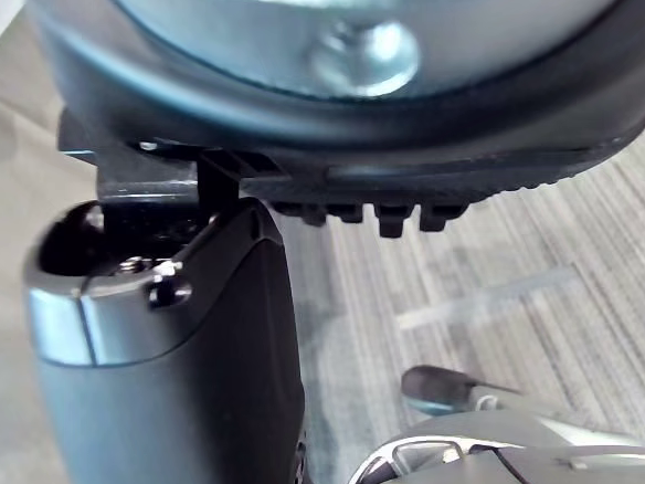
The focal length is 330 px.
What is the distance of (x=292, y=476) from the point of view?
0.074 meters

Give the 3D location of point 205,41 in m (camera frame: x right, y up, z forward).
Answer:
(-0.017, 0.029, 0.049)

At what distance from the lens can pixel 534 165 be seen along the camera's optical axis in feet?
0.220

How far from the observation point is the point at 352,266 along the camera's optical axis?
663mm

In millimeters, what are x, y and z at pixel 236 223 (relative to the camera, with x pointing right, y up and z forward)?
(-15, 3, 60)

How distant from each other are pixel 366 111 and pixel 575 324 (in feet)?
2.000

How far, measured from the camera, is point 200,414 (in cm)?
5.0

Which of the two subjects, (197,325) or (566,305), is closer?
(197,325)

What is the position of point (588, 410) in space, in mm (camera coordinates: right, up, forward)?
(377, -239, 458)

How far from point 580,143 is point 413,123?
1.42 inches

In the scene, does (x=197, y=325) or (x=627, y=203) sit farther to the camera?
(x=627, y=203)

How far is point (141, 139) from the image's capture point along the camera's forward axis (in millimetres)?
58

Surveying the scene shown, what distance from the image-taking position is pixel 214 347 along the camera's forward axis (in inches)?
2.05

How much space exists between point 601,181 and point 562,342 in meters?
0.296

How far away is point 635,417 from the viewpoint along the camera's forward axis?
43.8 cm

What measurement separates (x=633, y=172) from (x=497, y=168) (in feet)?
2.326

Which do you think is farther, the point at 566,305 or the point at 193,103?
the point at 566,305

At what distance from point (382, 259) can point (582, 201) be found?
0.362 metres

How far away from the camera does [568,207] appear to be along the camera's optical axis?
0.571 metres

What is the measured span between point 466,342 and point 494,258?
0.514 feet

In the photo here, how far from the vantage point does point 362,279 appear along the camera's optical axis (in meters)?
0.644
